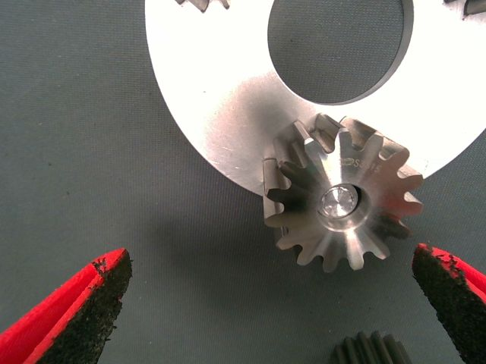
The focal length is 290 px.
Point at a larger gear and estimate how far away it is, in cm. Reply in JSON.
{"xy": [338, 182], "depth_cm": 8.9}
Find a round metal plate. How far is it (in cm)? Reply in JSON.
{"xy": [228, 100], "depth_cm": 10.9}
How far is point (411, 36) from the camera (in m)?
0.10
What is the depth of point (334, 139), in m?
0.09
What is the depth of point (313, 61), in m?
0.11
